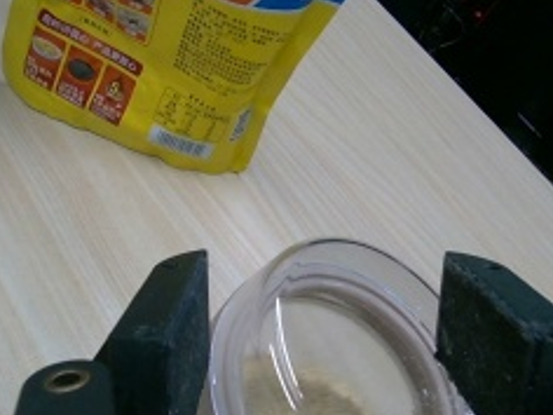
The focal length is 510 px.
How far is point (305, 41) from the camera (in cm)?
23.7
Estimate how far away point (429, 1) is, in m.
1.617
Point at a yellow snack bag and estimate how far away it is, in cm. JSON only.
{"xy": [155, 59], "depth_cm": 24.3}
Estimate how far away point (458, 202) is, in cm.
40.3
